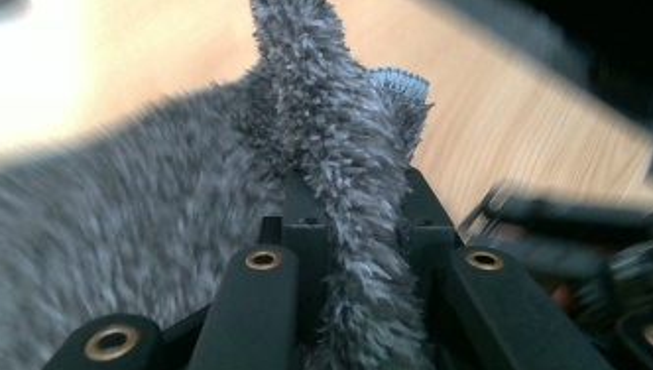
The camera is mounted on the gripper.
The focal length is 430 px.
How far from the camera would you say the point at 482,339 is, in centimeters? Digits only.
6.0
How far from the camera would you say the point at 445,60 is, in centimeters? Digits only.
34.7
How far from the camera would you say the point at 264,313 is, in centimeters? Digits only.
6.2
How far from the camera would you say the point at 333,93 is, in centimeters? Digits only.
10.5
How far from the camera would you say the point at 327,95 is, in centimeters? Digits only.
10.4
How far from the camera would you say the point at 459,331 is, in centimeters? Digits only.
7.2
